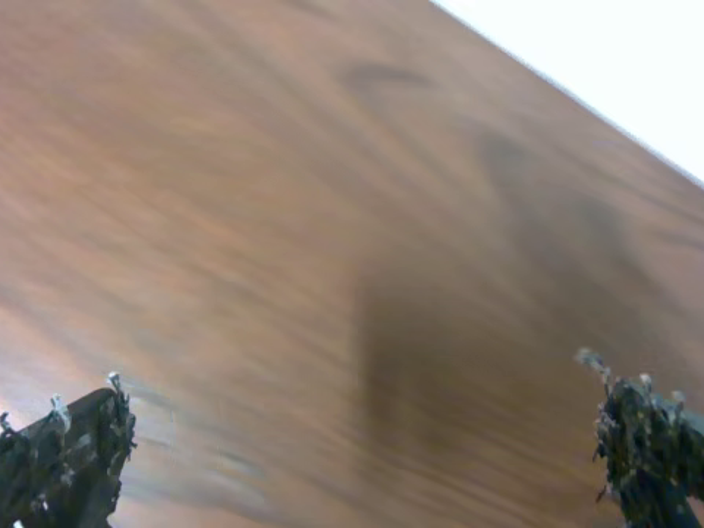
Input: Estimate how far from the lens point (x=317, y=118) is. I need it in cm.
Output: Roughly 27.7 cm
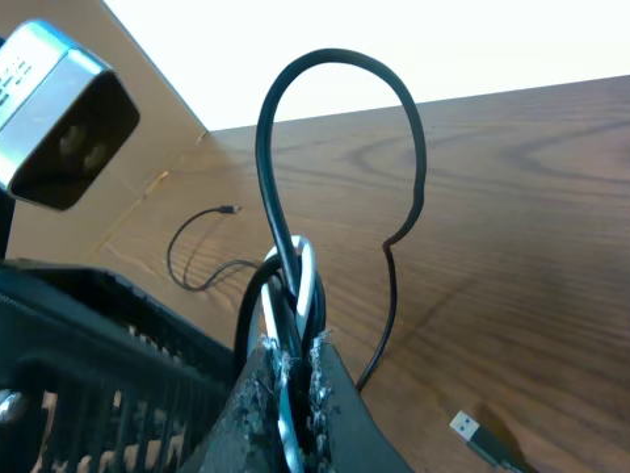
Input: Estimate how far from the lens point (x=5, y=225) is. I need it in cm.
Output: Roughly 13.1 cm
